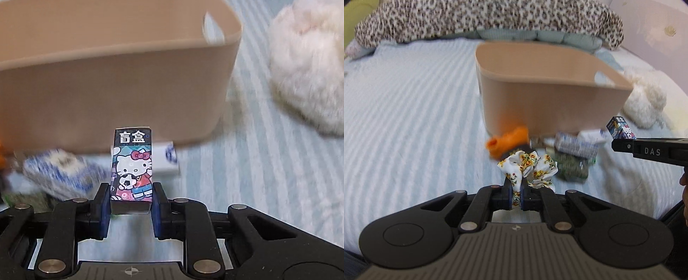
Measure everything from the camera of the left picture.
depth from camera for the spot at (234, 161)
(a) 15.1cm
(b) 5.6cm
(c) 9.2cm
(d) 25.0cm
(d) 25.0cm
I'm wondering how far the blue-and-white tissue pack seen at (66, 176) is from the fluffy white toy seen at (329, 68).
(a) 49.9cm
(b) 28.0cm
(c) 88.8cm
(d) 158.2cm
(b) 28.0cm
please estimate depth for the small cartoon-cat box seen at (132, 169)
(a) 13.1cm
(b) 19.4cm
(c) 29.0cm
(a) 13.1cm
Relative to the camera, is the spot at (16, 21) nearer than the tan basket seen at (83, 79)?
(a) No
(b) Yes
(a) No
Which is nearest the camera out of the blue-and-white tissue pack seen at (66, 176) and the white box seen at (168, 158)?
(a) the blue-and-white tissue pack
(b) the white box
(a) the blue-and-white tissue pack
Estimate depth: the spot at (158, 11).
(a) 31.9cm
(b) 21.3cm
(c) 71.2cm
(d) 47.7cm
(a) 31.9cm
Depth to the spot at (19, 217), please.
(a) 3.4cm
(b) 7.6cm
(c) 5.1cm
(d) 11.5cm
(b) 7.6cm
Camera-to-fluffy white toy seen at (329, 68) range?
(a) 24.2cm
(b) 47.2cm
(a) 24.2cm
